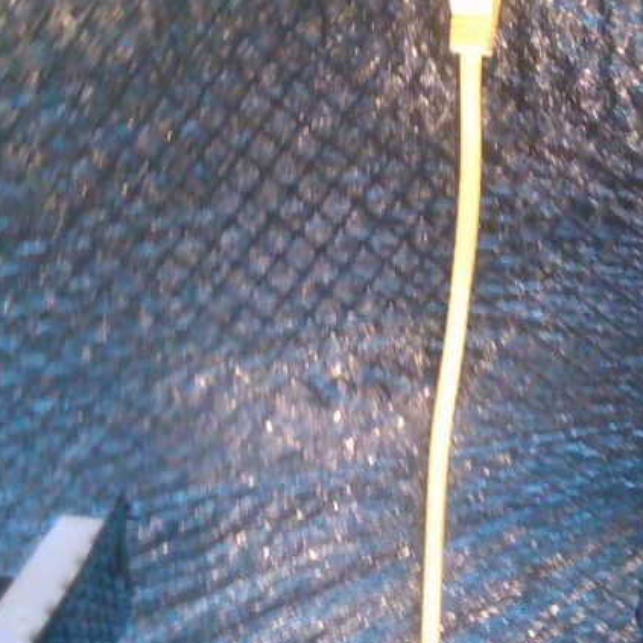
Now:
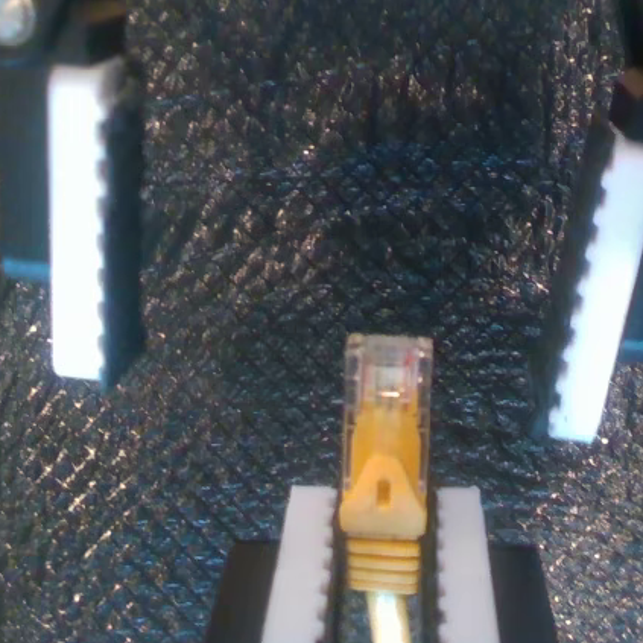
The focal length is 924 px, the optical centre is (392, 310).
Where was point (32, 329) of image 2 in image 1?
out of view
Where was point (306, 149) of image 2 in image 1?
out of view
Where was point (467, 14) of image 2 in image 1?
out of view
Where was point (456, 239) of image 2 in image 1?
out of view
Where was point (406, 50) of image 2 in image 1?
out of view
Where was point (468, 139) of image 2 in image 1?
out of view
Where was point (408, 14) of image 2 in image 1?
out of view
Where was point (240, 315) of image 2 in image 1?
out of view
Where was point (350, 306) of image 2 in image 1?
out of view
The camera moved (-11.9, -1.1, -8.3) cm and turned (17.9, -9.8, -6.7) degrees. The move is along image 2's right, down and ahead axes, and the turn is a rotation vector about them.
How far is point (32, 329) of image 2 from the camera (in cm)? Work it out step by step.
Same point in image 1: out of view, so can't triangulate
Depth ≈ 38.8 cm
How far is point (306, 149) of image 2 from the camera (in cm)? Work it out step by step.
Same point in image 1: out of view, so can't triangulate
Depth ≈ 36.6 cm
